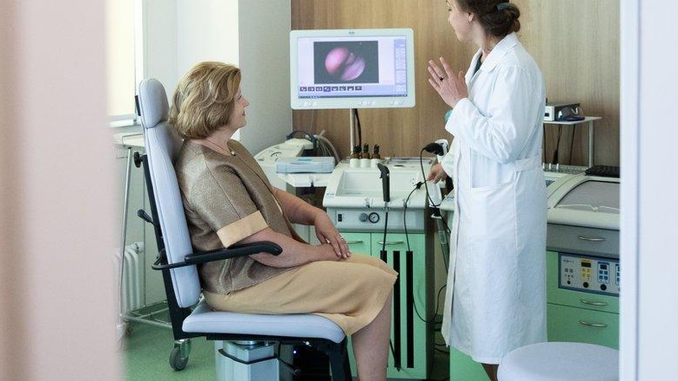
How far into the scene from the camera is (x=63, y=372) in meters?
0.68

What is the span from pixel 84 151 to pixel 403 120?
11.8 feet

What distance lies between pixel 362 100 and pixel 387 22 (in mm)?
583

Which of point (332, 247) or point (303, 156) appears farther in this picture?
point (303, 156)

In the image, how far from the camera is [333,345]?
2563mm

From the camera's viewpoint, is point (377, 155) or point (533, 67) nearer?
point (533, 67)

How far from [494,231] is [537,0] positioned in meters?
1.39

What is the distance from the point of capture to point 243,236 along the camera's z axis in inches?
99.7

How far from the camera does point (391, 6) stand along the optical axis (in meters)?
4.23

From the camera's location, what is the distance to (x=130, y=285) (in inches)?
165

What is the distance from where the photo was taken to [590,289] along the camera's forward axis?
3119 mm

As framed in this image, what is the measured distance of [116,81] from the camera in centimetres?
427

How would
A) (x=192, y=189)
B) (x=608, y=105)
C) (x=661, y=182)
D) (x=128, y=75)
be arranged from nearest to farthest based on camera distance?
(x=661, y=182) < (x=192, y=189) < (x=608, y=105) < (x=128, y=75)

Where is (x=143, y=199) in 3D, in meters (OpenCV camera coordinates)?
(-0.92, 0.04, 4.36)

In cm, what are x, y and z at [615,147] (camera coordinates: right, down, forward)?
(110, -17, 363)

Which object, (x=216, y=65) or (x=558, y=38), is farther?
(x=558, y=38)

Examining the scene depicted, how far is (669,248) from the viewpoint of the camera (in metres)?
1.46

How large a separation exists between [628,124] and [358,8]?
2.94 metres

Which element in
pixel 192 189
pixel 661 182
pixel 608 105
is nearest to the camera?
pixel 661 182

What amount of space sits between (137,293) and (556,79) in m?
2.11

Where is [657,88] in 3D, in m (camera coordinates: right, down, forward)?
(0.51, -0.16, 1.47)

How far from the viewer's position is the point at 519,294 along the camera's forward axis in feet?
9.40
